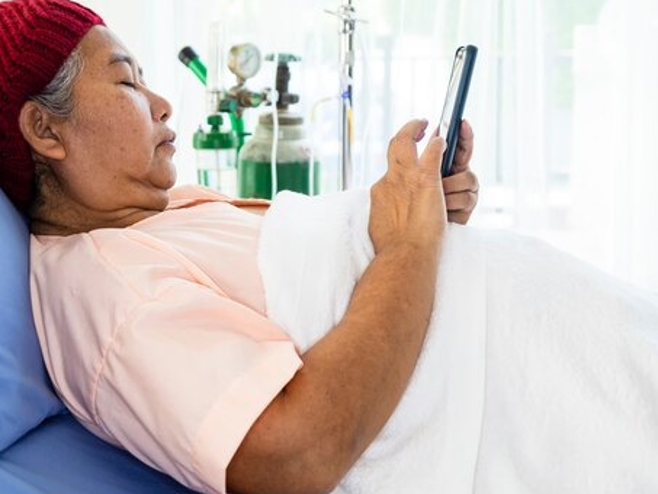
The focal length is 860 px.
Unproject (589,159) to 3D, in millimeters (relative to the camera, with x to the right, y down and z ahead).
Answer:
(767, -260, 2584)

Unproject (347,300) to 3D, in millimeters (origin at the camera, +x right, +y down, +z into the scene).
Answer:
(21, 60, 976)

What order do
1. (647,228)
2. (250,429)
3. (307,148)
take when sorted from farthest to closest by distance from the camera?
(647,228) → (307,148) → (250,429)

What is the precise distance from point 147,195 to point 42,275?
9.9 inches

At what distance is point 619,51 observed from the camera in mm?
2513

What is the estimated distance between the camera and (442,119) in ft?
3.78

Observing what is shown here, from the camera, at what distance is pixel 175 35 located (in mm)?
2693

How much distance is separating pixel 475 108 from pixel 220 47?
780 millimetres

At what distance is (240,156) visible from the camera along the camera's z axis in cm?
197

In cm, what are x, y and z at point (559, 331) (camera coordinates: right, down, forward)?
(24, 9, 92)

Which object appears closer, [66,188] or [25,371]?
[25,371]

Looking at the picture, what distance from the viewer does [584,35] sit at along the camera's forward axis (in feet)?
8.36

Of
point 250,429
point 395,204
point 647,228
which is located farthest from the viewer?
point 647,228

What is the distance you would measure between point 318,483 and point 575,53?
2.07 metres

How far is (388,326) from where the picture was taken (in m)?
0.89

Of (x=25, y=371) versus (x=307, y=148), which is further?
(x=307, y=148)

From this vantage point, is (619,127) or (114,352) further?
(619,127)

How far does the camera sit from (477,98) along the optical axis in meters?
2.57

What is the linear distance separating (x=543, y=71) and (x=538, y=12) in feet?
0.57

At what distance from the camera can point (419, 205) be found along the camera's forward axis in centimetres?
105

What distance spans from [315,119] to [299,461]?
6.17ft

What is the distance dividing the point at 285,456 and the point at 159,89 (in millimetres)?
2093

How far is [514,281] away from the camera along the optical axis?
3.17 ft
